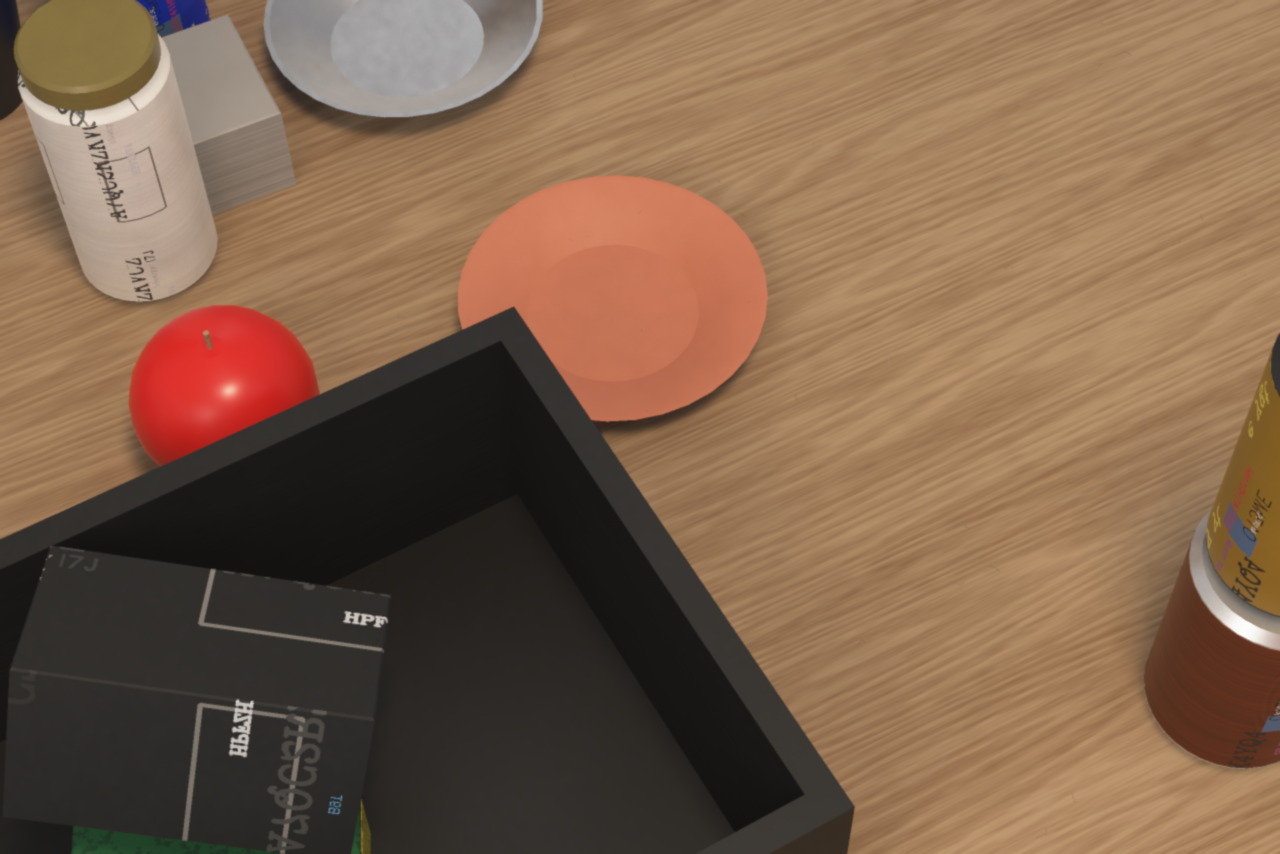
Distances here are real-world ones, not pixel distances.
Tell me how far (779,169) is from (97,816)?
1.581ft

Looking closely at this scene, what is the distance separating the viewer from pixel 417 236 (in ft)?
3.602

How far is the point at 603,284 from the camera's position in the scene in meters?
1.075

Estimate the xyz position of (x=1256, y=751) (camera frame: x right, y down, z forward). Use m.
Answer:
(0.253, 0.133, 0.912)

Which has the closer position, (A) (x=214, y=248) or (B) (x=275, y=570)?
(B) (x=275, y=570)

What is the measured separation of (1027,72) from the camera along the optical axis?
45.48 inches

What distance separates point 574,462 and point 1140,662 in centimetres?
26.7

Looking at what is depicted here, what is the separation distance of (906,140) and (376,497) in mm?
353

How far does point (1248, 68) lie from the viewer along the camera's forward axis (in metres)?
1.155

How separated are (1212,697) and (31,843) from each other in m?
0.484

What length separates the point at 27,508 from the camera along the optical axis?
101.1cm

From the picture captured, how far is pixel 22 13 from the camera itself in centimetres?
118.8

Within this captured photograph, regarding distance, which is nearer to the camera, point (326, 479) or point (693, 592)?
point (693, 592)

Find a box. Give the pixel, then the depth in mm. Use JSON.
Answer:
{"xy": [193, 704], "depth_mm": 802}

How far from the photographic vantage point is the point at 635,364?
41.24 inches

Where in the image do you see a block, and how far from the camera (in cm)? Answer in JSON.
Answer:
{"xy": [229, 115], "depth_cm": 107.1}

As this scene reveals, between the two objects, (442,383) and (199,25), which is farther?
(199,25)

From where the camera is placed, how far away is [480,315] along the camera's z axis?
105.1cm

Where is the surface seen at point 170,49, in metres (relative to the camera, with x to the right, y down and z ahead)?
(-0.232, -0.186, 1.097)
